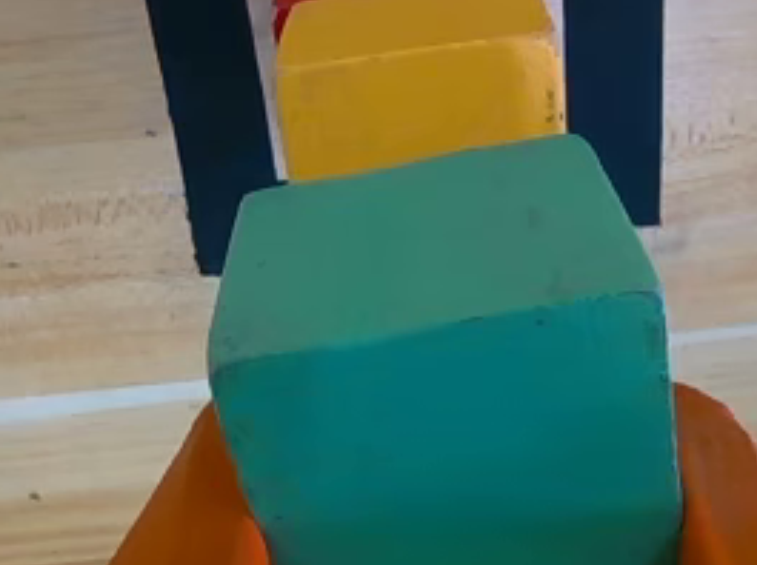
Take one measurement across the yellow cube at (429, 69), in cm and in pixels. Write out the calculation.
Physical span ~ 3.7 cm
Endpoints: (278, 95), (554, 49)
Span in the image = sqrt((554 - 278)**2 + (95 - 49)**2) = 280 px
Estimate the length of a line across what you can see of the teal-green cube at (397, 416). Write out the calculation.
Physical span ~ 4.2 cm
Endpoints: (230, 444), (670, 371)
Span in the image = sqrt((670 - 230)**2 + (444 - 371)**2) = 446 px
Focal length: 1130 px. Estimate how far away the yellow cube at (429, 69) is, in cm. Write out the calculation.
Depth = focal length * physical span / span in the image = 1130 * 3.7 / 280 = 14.9 cm
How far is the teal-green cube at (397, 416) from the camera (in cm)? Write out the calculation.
Depth = focal length * physical span / span in the image = 1130 * 4.2 / 446 = 10.6 cm
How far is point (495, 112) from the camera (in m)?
0.152
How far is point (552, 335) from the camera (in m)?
0.104
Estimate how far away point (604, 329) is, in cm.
10.4
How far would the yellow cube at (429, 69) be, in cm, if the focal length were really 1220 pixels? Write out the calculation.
Depth = focal length * physical span / span in the image = 1220 * 3.7 / 280 = 16.1 cm
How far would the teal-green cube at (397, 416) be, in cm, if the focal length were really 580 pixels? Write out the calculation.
Depth = focal length * physical span / span in the image = 580 * 4.2 / 446 = 5.5 cm
